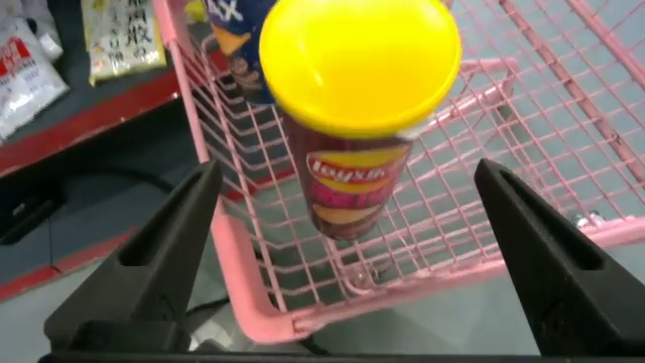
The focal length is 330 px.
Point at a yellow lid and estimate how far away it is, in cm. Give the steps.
Pixel: (361, 55)
Edges: (263, 69), (458, 69)
Span in pixels = 458 − 263 = 195 px
Actual span ≈ 6.3 cm
Distance from the camera = focal length × actual span ÷ span in pixels = 330 × 6.3 ÷ 195 = 10.7 cm
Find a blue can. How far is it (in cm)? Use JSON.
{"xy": [236, 15], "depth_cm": 24.1}
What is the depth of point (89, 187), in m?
0.966
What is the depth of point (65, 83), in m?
0.556
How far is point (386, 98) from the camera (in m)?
0.101
